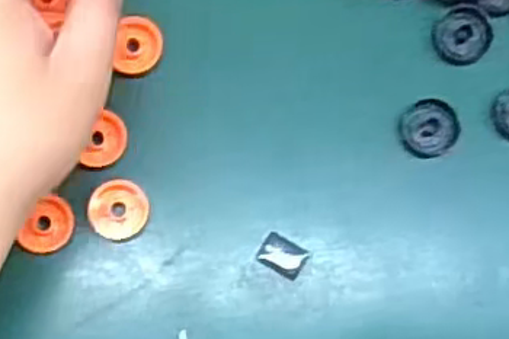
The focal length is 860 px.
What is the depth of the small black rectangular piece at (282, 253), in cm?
38.2
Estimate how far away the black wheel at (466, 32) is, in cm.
38.5
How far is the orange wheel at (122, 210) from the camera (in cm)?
38.2
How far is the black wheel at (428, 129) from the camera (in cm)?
38.4
